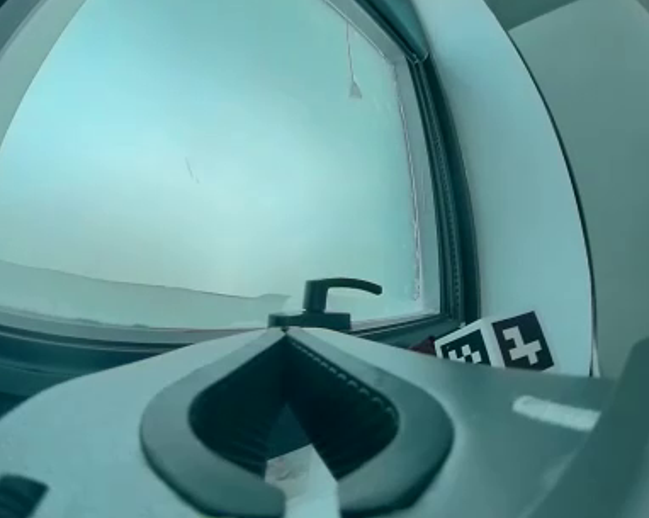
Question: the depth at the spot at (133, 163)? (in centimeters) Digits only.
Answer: 18.3

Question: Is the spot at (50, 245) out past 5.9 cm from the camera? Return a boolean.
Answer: true

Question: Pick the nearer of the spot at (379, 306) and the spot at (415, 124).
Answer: spot at (379, 306)

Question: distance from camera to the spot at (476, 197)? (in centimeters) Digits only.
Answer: 62.0

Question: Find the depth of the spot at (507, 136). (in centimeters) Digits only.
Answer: 56.9

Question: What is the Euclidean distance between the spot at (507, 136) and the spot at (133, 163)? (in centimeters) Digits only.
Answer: 79.5

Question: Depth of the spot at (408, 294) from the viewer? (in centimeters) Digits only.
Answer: 55.8

